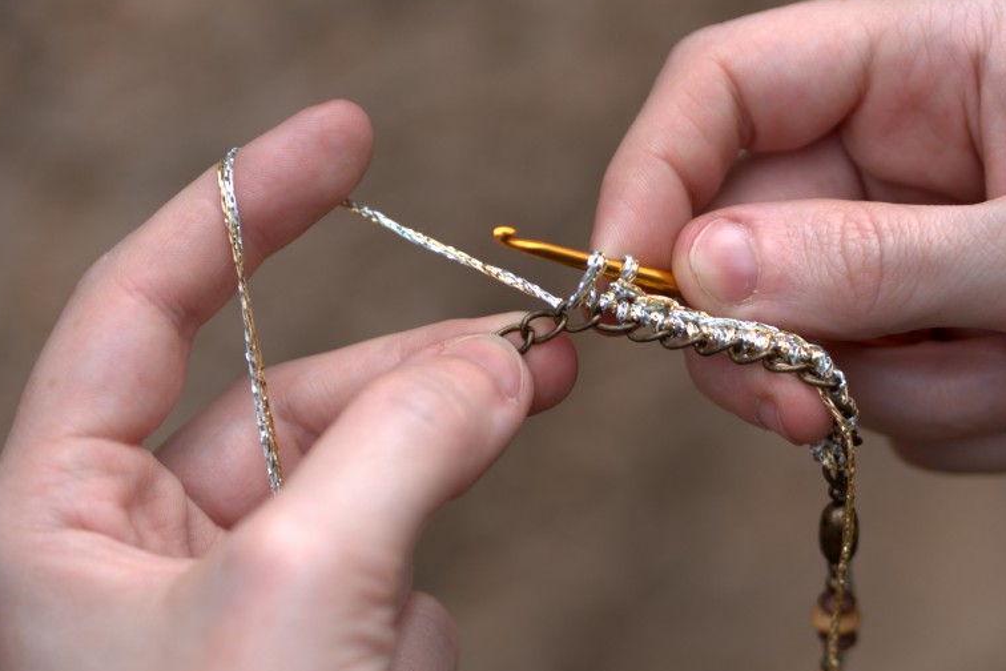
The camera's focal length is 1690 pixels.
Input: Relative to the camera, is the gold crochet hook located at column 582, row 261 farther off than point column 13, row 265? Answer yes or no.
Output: no
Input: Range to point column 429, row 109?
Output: Around 33.3 cm.
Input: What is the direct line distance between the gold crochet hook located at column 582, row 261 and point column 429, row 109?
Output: 8.7 cm
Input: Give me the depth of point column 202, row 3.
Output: It's roughly 30.6 cm from the lens.
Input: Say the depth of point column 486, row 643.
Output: The camera is 37.6 cm from point column 486, row 643.
